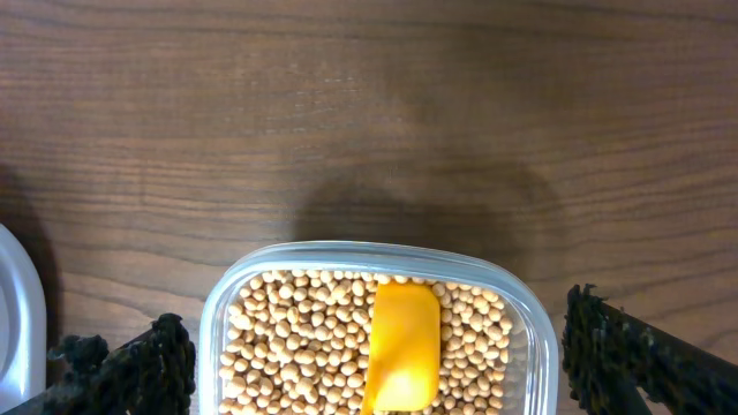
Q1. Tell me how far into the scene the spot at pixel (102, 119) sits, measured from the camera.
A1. ~24.7 centimeters.

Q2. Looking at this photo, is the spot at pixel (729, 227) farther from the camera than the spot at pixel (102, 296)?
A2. No.

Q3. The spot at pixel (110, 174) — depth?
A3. ~25.0 centimeters.

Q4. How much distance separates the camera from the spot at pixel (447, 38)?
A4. ~21.9 centimeters.

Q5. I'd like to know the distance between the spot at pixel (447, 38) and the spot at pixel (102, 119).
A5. ~23.0 centimeters.

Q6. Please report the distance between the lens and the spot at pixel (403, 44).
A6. ~22.2 centimeters.

